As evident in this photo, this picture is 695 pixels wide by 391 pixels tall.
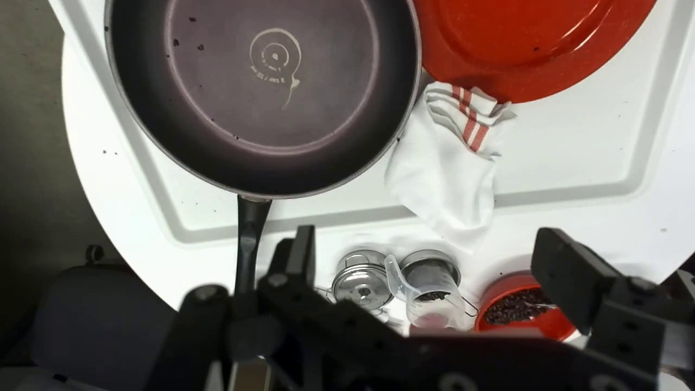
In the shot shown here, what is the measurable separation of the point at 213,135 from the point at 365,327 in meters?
0.460

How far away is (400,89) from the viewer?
1.451 ft

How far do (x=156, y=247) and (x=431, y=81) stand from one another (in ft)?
1.563

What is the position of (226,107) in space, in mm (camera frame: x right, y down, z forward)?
(-151, -111, 489)

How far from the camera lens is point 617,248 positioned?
2.022 ft

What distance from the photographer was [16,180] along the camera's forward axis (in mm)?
1523

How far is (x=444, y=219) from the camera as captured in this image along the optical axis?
0.564m

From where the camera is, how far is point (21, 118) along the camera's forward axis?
1.381 metres

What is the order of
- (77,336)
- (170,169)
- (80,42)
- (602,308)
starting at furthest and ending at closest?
(77,336) → (170,169) → (80,42) → (602,308)

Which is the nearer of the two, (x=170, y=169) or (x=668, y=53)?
(x=668, y=53)

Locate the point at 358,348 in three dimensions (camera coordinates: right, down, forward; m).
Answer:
(0.002, 0.032, 0.083)

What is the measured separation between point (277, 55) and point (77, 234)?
5.434 feet

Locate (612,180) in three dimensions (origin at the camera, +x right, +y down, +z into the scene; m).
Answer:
(0.357, -0.023, 0.542)

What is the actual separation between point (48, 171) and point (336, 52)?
5.050 ft

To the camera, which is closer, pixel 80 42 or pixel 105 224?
pixel 80 42

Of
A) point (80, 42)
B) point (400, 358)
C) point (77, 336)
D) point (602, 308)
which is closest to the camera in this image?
point (400, 358)

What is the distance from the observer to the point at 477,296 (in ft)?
2.222

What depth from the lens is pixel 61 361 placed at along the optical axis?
1.071 metres

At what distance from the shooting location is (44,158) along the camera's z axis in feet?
4.839

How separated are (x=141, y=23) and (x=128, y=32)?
0.055ft

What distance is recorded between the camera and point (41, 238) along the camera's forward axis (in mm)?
1687

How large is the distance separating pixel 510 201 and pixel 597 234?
164 mm

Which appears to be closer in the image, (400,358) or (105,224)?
(400,358)
